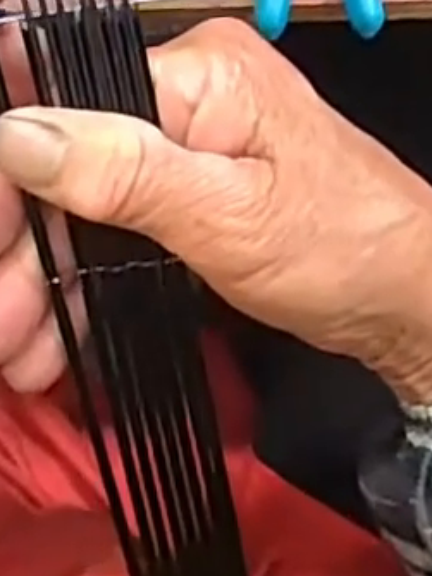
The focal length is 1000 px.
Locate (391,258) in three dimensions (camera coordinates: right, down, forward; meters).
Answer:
(0.041, -0.007, 0.232)

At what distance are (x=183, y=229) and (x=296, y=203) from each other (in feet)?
0.085

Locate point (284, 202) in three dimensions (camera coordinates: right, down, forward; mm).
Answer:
(15, -19, 221)

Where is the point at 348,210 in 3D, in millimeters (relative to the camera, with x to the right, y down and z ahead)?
(30, -18, 227)

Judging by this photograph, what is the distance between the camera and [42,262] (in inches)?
9.90

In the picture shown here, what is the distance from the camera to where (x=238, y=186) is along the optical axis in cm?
21.9

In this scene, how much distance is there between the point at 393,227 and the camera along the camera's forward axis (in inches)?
9.09

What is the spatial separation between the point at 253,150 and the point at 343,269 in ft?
0.112

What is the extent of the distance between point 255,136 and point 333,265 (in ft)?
0.113

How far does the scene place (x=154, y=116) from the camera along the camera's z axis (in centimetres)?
23.6

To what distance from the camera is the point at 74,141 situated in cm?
22.6

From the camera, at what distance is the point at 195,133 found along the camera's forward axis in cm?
23.3

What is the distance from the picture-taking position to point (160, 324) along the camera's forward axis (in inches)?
10.66

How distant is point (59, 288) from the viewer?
25.8 cm

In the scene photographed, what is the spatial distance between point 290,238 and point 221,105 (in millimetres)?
36

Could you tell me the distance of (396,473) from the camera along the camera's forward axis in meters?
0.280
